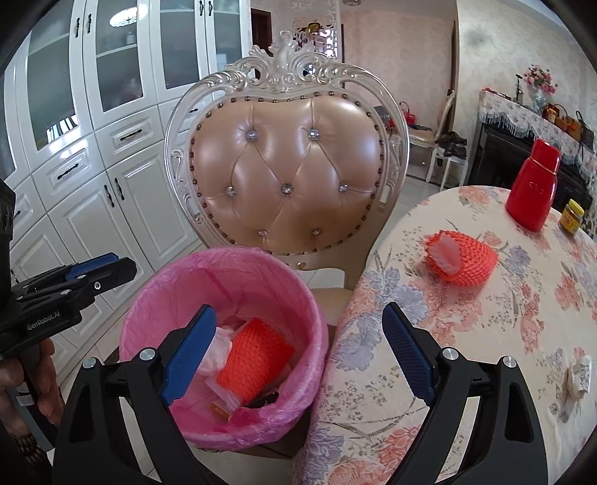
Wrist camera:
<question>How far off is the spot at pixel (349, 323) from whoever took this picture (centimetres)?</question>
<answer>about 25 cm</answer>
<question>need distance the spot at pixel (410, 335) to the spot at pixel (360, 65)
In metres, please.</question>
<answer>about 4.26 m</answer>
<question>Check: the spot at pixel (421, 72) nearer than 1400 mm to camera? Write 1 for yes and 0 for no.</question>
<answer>0</answer>
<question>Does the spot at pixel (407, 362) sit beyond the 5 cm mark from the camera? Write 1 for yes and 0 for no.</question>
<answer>1</answer>
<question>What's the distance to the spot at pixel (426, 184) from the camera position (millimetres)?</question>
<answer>about 2209 mm</answer>
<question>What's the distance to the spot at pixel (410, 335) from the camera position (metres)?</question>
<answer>about 0.08 m</answer>
